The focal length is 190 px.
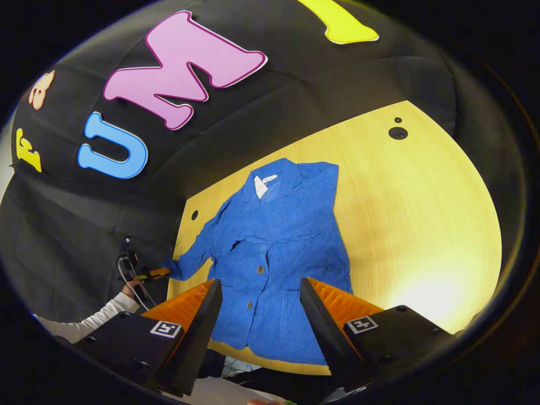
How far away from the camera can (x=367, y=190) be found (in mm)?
352

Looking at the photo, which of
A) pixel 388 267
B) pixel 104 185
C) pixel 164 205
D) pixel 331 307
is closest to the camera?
pixel 331 307

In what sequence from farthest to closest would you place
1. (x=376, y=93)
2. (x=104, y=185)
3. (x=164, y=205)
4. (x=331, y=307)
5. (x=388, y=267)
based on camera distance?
(x=164, y=205) > (x=104, y=185) > (x=376, y=93) > (x=388, y=267) > (x=331, y=307)

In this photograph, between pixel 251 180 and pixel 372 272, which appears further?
pixel 251 180

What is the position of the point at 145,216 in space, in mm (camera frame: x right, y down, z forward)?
(-731, 93, 874)

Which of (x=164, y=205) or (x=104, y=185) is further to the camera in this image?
(x=164, y=205)

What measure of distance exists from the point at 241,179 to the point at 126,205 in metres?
0.719

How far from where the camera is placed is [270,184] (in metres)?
0.548

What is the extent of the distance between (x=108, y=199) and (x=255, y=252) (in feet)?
2.965

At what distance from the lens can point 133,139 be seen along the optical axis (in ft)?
1.352

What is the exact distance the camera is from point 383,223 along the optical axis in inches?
11.73

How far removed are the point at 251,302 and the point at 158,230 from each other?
33.93 inches

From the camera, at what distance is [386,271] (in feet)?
0.819

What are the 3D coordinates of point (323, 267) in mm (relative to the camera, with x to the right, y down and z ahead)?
(108, 142, 321)

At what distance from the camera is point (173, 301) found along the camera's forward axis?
0.292 feet

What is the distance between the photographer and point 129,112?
32.0cm

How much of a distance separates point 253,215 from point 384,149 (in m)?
0.421

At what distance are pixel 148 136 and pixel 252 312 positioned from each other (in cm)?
62.8

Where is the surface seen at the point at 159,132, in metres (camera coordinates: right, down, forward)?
(-0.321, -0.243, 0.425)

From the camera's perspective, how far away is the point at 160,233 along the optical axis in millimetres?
945

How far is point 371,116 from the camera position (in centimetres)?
42.4

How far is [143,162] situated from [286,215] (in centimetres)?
54.6

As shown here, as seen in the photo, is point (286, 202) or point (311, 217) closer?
point (311, 217)
